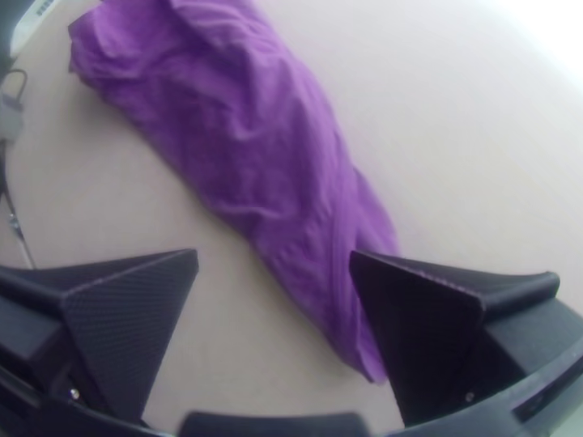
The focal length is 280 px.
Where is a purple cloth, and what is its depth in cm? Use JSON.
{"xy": [187, 61], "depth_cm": 21.3}
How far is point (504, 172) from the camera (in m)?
0.187
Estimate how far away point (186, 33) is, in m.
0.210
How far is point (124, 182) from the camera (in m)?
0.255
